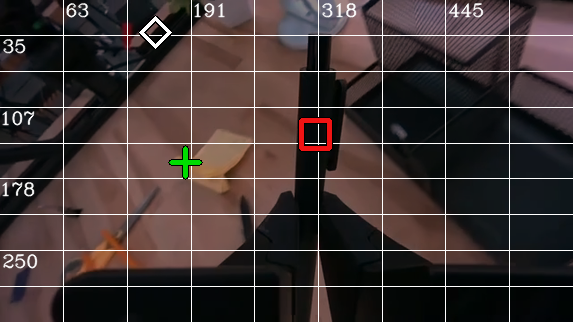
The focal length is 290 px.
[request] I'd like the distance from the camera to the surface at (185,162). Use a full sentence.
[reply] Along the camera's viewing axis, the surface at (185,162) is 35 cm out.
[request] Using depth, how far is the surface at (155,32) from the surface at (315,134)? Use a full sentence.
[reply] The distance separating the surface at (155,32) and the surface at (315,134) is roughly 62 cm.
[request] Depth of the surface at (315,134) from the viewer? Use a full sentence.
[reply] Looking through the camera, the surface at (315,134) is about 9 cm away.
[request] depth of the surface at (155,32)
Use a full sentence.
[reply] As far as I can tell, the surface at (155,32) is 58 cm from the camera.
